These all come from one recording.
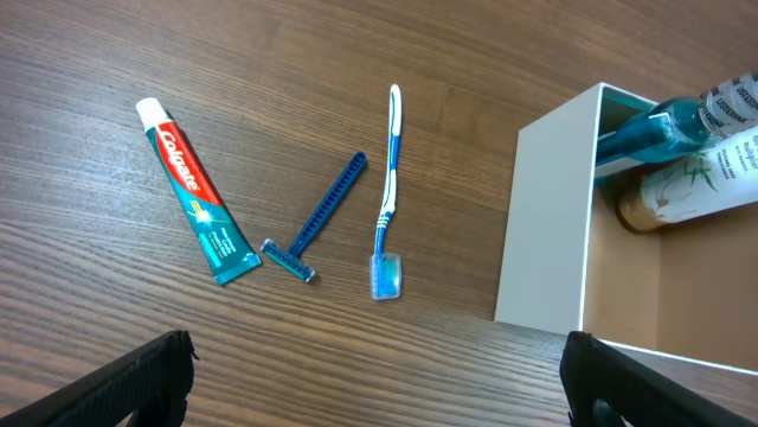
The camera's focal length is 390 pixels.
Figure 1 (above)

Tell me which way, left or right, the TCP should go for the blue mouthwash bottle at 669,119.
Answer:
Right.
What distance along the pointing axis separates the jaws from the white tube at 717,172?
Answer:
21.1 centimetres.
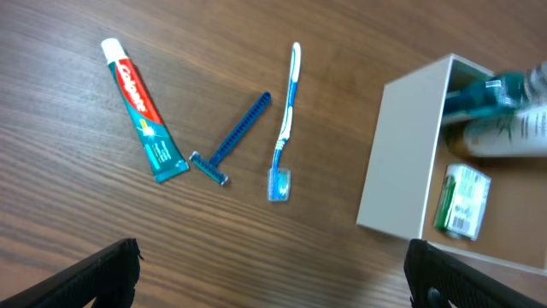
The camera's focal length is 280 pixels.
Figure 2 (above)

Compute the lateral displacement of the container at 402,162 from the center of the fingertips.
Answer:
Right: 13.4 centimetres.
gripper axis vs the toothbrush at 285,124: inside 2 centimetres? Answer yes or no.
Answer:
No.
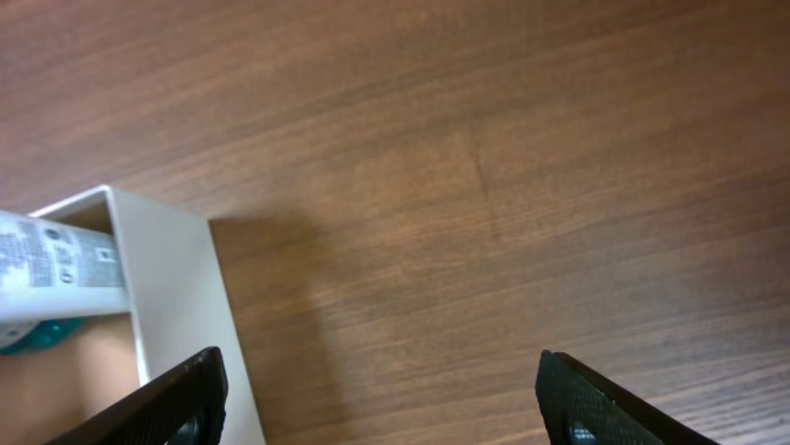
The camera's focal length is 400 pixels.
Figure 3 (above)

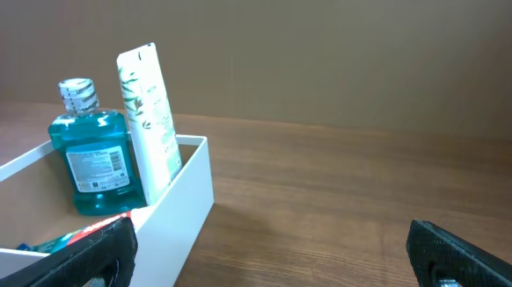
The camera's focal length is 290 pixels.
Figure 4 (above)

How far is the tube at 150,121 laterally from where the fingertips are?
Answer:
Left: 12.8 centimetres.
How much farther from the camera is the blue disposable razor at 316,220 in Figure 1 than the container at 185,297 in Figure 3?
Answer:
4.9 centimetres.
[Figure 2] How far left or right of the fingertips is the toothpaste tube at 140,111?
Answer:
Left: 12.9 centimetres.
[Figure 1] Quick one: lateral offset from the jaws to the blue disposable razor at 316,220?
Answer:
Left: 4.9 centimetres.
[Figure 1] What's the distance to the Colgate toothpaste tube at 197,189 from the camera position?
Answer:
27.9 centimetres.
